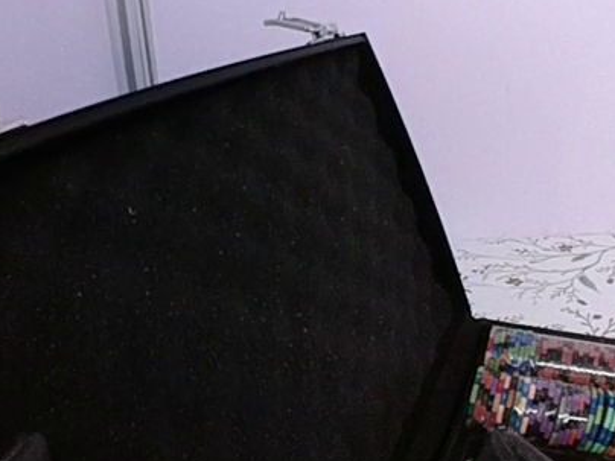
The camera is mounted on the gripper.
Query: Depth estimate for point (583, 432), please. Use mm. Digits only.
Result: 240
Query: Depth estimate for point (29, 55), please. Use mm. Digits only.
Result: 310
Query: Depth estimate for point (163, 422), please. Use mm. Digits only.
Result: 133
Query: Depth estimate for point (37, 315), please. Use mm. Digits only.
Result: 108
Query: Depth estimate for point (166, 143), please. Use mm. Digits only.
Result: 154
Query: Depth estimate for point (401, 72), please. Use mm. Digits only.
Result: 462
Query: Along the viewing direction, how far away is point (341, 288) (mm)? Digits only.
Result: 227
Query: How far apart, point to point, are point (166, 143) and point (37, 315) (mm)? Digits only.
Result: 68
